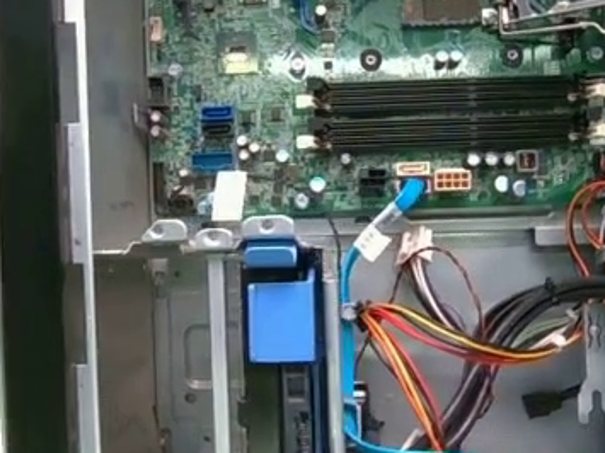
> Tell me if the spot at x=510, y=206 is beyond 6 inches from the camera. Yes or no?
yes
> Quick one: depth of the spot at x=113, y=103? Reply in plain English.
12.7 inches or so.
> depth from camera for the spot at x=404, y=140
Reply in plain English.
The camera is 14.1 inches from the spot at x=404, y=140.
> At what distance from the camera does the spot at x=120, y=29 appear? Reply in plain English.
Maybe 13.3 inches.
